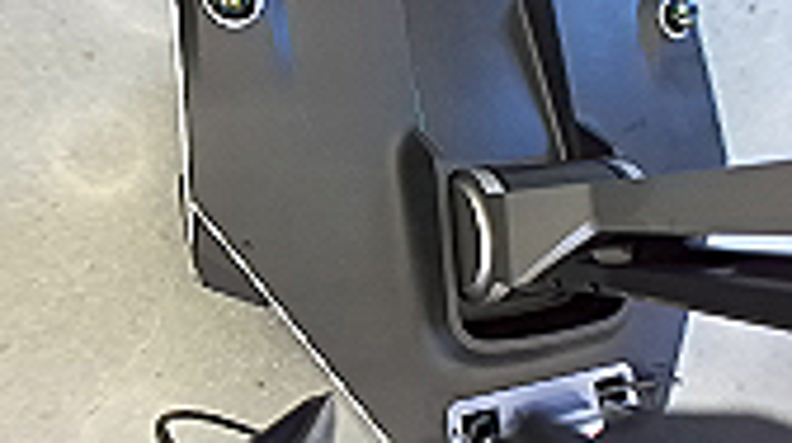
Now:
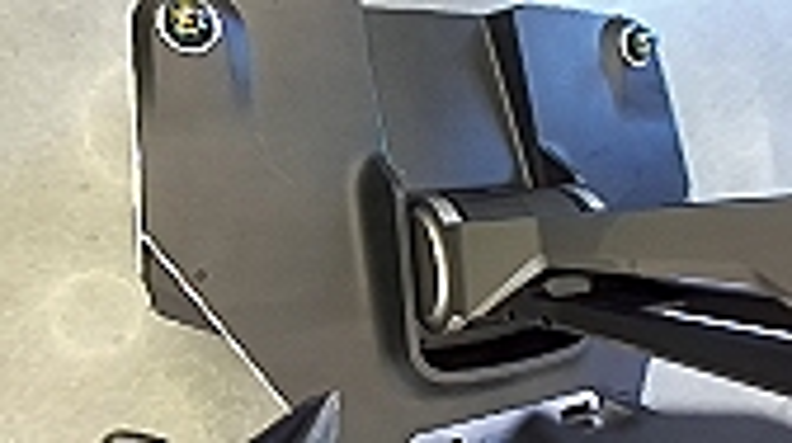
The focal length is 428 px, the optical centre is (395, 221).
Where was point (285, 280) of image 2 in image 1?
[328, 250]
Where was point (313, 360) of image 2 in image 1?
[357, 328]
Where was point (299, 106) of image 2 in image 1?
[339, 78]
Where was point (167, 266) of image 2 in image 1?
[214, 233]
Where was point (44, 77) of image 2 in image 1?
[80, 56]
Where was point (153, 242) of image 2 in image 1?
[200, 209]
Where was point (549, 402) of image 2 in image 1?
[583, 374]
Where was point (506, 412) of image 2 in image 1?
[541, 383]
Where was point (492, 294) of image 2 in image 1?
[539, 260]
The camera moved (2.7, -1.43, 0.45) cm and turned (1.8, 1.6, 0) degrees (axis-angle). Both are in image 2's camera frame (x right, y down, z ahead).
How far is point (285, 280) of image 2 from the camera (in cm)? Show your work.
Same point in image 1: (328, 250)
Lens distortion: small
With the camera's turn undone = (328, 250) rotated by (-1.8, -1.6, 0) degrees = (316, 264)
Shift in x = 316 - 285 = 31 px
Pixels from centre = 316 - 395 = -79 px
Depth = (focal length × move right - pixels from centre × move ahead) / shift = (428 × 2.7 - (-79) × 0.45) / 31 = (1155.6 - (-35.55)) / 31 = 1191.15 / 31 = 38.4 cm
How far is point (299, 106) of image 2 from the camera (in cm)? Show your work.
Same point in image 1: (339, 78)
Lens distortion: small
With the camera's turn undone = (339, 78) rotated by (-1.8, -1.6, 0) degrees = (327, 92)
Shift in x = 327 - 299 = 28 px
Pixels from centre = 327 - 395 = -68 px
Depth = (focal length × move right - pixels from centre × move ahead) / shift = (428 × 2.7 - (-68) × 0.45) / 28 = (1155.6 - (-30.6)) / 28 = 1186.2 / 28 = 42.4 cm
